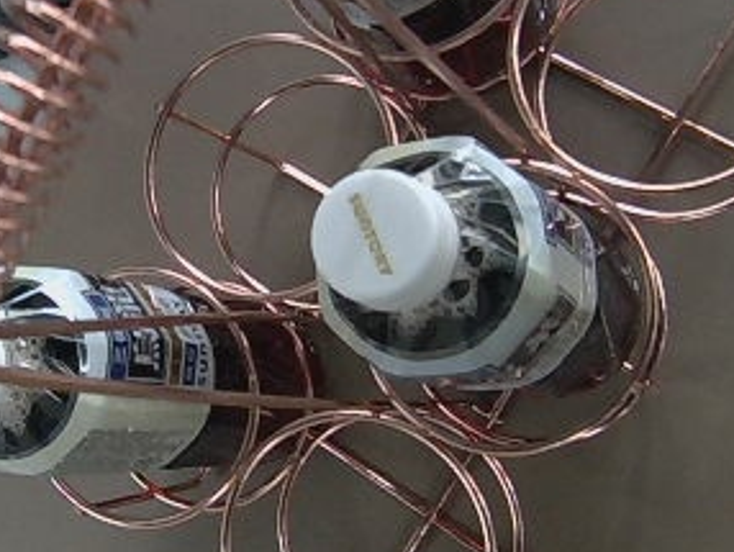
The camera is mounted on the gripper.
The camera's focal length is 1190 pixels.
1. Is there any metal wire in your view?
Yes, there is copper-coloured wire bent into loops.
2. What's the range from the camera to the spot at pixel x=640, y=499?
17.7 inches
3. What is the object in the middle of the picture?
A bottle with a white cap
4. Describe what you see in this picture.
Plastic bottles of dark liquid sit among looping copper-coloured wires over a grey-brown surface, with a coiled wire piece at the upper left.
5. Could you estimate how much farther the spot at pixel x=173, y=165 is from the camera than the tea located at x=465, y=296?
8.5 inches
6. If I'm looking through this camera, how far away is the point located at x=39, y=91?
8.8 inches
